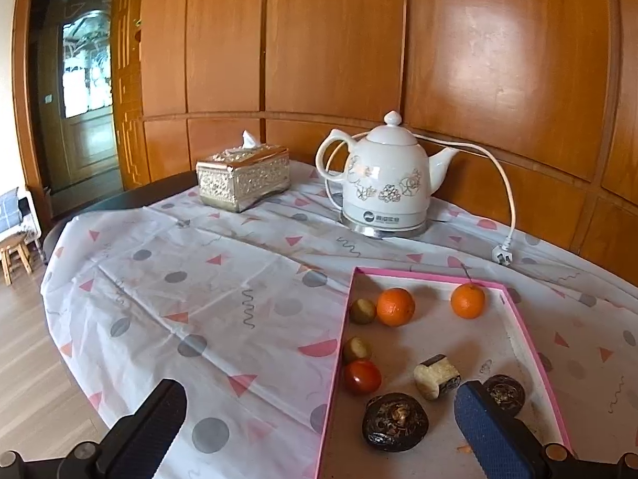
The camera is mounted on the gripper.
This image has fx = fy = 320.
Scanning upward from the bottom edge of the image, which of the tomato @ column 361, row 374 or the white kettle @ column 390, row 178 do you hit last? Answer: The white kettle.
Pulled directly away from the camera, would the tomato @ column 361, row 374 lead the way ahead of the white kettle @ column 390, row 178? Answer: No.
